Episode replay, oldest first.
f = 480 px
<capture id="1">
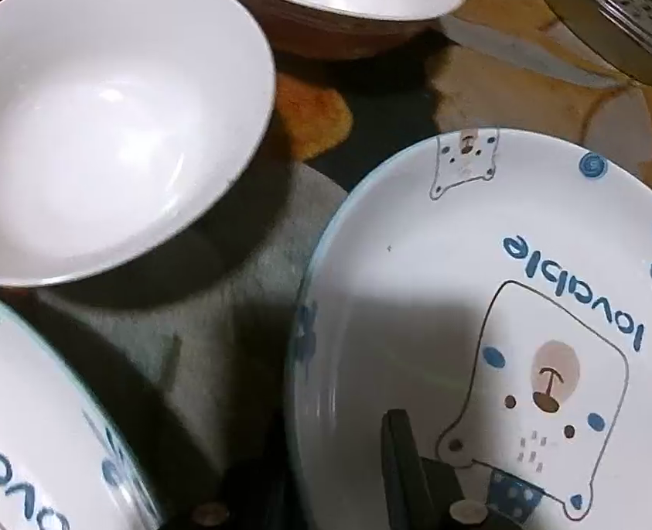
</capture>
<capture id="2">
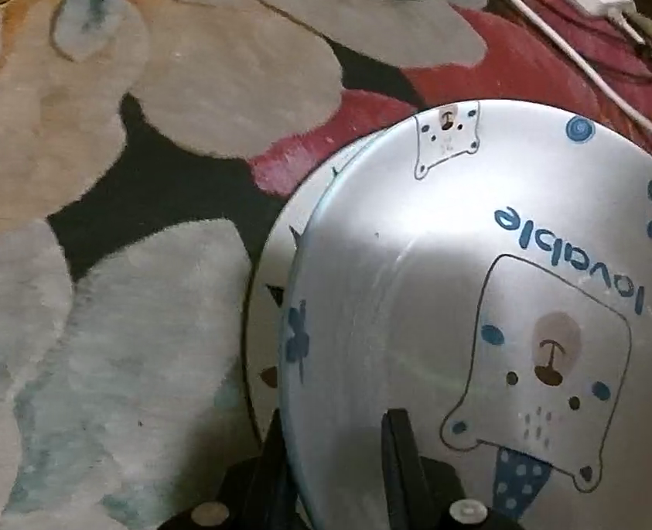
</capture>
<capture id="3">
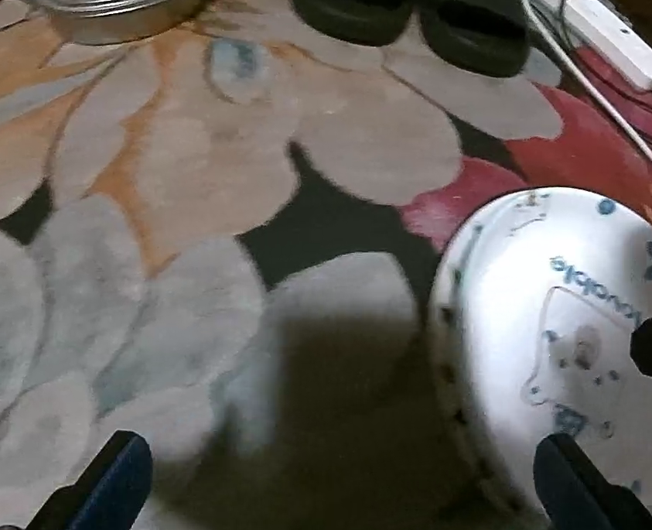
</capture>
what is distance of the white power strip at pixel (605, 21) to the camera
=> 0.41 meters
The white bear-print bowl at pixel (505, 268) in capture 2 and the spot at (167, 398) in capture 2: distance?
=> 0.13 meters
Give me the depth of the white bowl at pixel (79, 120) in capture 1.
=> 0.14 meters
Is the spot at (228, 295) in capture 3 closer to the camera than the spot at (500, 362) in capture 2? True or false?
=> False
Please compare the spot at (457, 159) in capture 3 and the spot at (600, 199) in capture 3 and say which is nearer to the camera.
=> The spot at (600, 199) in capture 3
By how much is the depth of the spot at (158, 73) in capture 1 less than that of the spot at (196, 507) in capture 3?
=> 0.03 meters
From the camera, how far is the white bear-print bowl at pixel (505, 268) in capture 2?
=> 0.16 meters
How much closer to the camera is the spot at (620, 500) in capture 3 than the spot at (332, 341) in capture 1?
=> 0.06 meters
